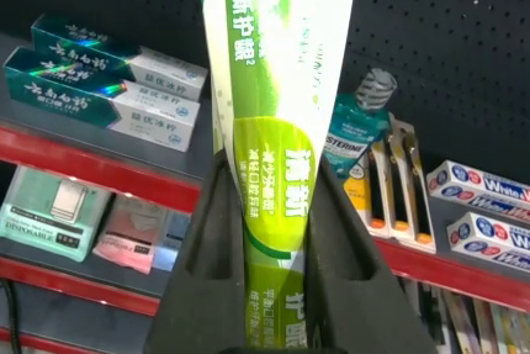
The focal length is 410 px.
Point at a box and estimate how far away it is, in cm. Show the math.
Pixel: (65, 88)
Edge pixels: (4, 68), (193, 126)
Apparent size = sqrt((193 - 4)^2 + (126 - 68)^2) = 198 px
Actual size: about 21.3 cm
Depth = focal length * actual size / apparent size = 410 * 21.3 / 198 = 44.1 cm
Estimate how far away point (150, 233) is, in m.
0.839
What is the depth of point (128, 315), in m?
1.160
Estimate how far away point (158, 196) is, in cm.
48.1
